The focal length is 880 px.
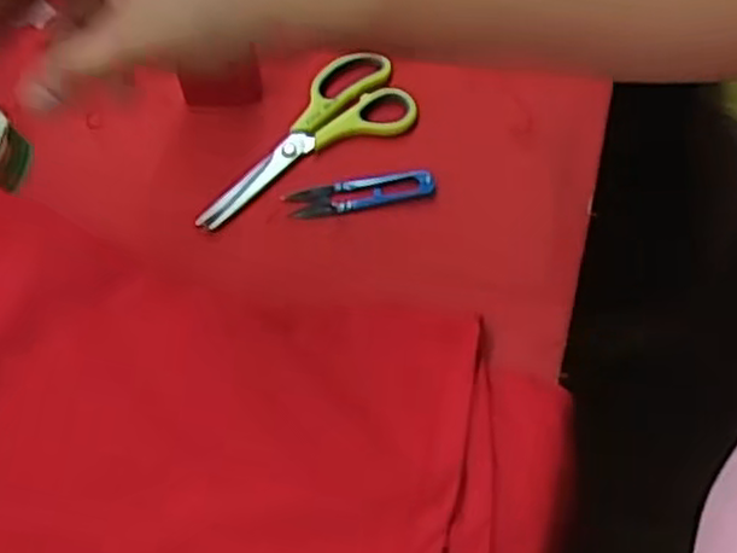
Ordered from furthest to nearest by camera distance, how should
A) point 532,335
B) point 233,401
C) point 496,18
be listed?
point 532,335 → point 233,401 → point 496,18

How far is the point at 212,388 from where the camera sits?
52.1 cm

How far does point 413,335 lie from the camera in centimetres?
56.1

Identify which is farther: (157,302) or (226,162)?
(226,162)

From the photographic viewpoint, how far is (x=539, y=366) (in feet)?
1.83

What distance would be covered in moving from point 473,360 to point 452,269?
0.07 meters

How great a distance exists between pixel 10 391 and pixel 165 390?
8.3 centimetres

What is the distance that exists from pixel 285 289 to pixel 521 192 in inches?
7.19

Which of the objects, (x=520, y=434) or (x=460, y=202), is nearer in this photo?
(x=520, y=434)

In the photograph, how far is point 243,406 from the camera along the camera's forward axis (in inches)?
20.33

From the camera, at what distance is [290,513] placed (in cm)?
47.5

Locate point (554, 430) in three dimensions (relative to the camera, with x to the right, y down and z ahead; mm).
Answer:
(113, 93, 529)

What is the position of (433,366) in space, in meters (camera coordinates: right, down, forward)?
(0.041, 0.056, 0.549)

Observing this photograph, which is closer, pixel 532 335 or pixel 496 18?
pixel 496 18

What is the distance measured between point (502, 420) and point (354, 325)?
11.1 cm

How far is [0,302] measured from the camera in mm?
526

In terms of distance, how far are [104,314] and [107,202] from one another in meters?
0.09

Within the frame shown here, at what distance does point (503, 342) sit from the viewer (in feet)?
1.85

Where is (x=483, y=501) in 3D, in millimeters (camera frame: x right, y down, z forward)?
(65, 127, 495)

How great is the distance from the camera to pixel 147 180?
607mm

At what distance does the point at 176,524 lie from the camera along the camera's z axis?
0.47 metres

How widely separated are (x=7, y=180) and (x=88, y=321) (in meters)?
0.12

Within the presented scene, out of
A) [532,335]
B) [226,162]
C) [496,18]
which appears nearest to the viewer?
[496,18]
